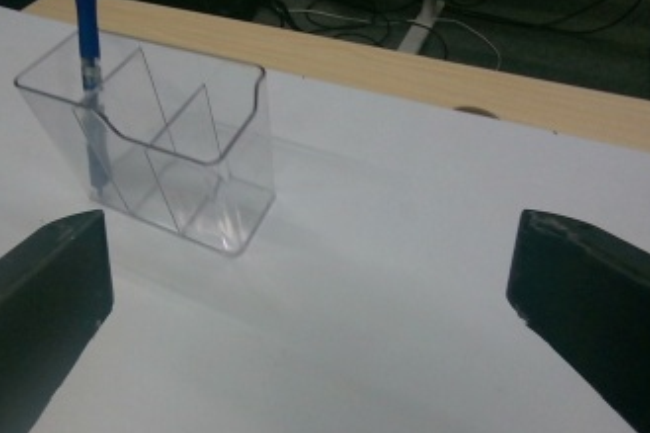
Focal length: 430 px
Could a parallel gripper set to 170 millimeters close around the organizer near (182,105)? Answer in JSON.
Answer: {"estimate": true}
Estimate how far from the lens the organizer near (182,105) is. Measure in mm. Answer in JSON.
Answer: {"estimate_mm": 265}
